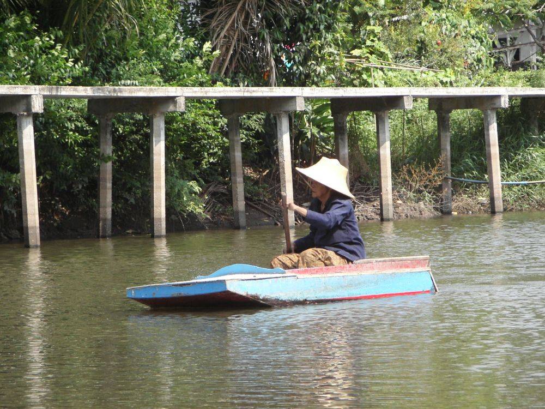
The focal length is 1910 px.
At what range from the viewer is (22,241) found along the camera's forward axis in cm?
3359

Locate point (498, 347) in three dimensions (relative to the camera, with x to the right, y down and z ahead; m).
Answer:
(1.59, 1.00, 13.45)

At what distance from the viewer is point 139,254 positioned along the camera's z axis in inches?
1083

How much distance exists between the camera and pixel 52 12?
1373 inches

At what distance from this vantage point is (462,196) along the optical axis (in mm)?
41594

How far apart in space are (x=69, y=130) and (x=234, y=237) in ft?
13.3

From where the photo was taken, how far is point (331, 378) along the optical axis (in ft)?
38.7

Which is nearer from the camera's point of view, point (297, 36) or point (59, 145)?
point (59, 145)

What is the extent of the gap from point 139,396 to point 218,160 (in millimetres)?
28942

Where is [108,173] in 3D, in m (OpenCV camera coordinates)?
(-2.89, -0.54, 33.62)

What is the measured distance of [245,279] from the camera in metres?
16.6

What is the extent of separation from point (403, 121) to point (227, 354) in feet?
99.9

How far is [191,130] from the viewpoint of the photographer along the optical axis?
1478 inches

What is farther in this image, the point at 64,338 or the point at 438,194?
the point at 438,194

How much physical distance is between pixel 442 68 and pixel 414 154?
25.2 feet

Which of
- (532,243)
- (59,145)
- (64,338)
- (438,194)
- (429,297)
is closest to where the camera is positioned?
(64,338)

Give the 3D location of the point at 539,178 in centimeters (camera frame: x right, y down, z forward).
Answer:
(585, -57, 4175)

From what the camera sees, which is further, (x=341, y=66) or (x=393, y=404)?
(x=341, y=66)

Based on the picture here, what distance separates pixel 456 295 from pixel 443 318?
2329 millimetres

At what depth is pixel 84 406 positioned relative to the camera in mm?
10812

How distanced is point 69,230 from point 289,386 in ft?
80.8

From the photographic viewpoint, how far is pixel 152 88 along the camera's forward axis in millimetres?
30859

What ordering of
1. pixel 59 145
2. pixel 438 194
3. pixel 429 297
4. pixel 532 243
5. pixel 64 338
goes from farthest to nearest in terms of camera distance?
pixel 438 194, pixel 59 145, pixel 532 243, pixel 429 297, pixel 64 338
